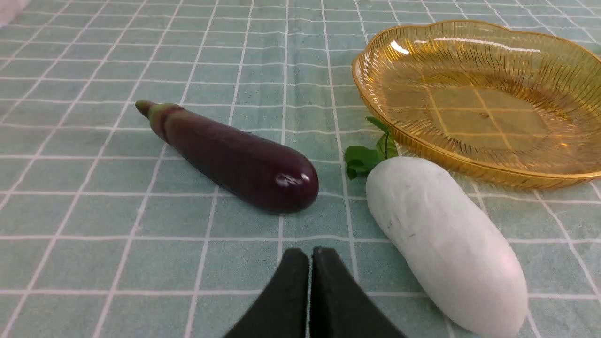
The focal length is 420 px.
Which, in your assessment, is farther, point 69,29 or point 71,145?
point 69,29

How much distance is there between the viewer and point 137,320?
0.227 metres

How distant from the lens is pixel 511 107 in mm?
392

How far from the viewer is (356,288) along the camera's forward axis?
3.60 inches

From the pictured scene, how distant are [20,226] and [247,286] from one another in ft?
0.507

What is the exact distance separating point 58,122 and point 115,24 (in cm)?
19.8

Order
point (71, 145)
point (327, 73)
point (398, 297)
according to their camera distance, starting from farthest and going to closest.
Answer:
point (327, 73) > point (71, 145) > point (398, 297)

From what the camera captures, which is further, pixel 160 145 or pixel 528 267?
pixel 160 145

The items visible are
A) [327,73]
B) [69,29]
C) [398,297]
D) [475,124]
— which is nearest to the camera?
[398,297]

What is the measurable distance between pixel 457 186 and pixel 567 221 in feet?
0.333

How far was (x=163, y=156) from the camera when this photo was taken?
0.328 m

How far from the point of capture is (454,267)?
21.1cm

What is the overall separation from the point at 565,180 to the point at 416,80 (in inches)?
7.23

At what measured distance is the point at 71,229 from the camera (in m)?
0.271

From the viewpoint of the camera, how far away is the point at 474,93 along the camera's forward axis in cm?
40.8

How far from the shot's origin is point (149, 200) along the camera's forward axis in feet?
0.958

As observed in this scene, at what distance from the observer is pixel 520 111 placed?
0.386 m

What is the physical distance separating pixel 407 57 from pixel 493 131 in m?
0.116

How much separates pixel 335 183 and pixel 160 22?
1.099ft

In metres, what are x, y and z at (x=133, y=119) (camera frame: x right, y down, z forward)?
(-0.144, -0.047, 0.362)

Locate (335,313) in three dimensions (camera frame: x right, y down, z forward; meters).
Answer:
(0.006, 0.027, 0.081)

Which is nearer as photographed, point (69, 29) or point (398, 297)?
point (398, 297)

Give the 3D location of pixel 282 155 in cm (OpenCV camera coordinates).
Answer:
(-1.3, -1.2, 26.7)
